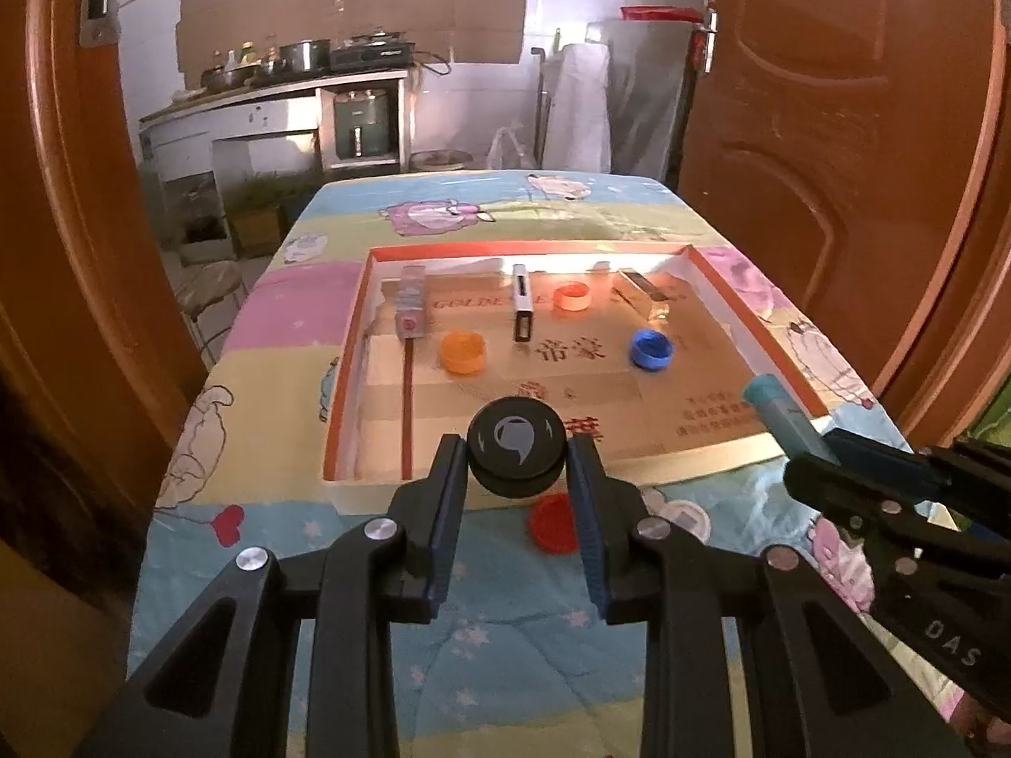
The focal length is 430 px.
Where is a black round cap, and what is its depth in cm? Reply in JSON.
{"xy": [518, 443], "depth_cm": 12.0}
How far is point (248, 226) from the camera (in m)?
1.570
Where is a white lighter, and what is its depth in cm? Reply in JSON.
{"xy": [522, 313], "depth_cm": 28.7}
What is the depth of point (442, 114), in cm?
187.1
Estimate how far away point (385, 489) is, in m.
0.182
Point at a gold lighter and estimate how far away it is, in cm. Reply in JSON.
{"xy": [640, 290], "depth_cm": 33.9}
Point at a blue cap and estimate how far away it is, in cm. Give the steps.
Position in the image: (652, 348)
Edges: (630, 343), (672, 357)
Size in pixels = sqrt((672 - 630)^2 + (357 - 343)^2) = 44 px
True size ≈ 3.2 cm
Distance = focal length * true size / size in pixels = 430 * 3.2 / 44 = 31.3 cm
